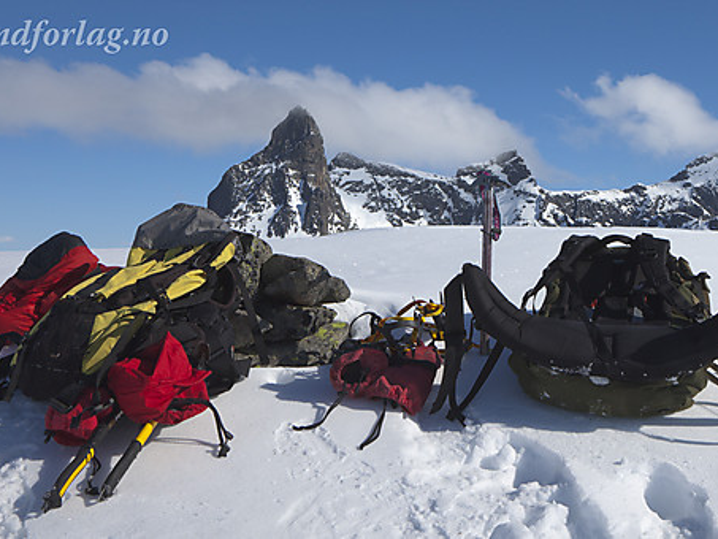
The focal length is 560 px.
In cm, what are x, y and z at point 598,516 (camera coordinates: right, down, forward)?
(111, 115, 246)

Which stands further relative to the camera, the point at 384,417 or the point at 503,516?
the point at 384,417

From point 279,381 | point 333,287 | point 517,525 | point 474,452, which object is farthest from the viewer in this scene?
point 333,287

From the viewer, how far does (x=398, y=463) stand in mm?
3035

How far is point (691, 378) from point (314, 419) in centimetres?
234

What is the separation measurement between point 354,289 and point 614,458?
459 centimetres

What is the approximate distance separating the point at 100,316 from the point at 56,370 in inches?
14.5

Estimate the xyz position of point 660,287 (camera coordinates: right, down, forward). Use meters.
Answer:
(2.28, 0.14, 3.95)

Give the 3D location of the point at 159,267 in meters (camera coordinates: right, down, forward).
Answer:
(-1.42, -0.02, 4.33)

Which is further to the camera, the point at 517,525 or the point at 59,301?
the point at 59,301

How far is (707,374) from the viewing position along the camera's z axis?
10.9 ft

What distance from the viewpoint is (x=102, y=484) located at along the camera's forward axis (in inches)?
117

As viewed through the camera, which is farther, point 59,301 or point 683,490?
point 59,301

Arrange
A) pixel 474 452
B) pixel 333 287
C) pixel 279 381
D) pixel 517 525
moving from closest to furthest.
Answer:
pixel 517 525 → pixel 474 452 → pixel 279 381 → pixel 333 287

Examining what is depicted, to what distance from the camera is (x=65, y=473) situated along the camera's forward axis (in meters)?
2.86

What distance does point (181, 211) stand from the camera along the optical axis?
219 inches

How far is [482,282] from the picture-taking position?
363cm

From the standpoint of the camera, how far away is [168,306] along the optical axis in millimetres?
3731

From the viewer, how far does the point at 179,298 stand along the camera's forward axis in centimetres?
402

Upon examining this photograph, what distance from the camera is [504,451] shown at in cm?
310

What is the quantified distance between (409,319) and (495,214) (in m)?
1.23

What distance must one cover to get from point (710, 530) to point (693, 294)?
2.17m

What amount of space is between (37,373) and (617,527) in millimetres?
3228
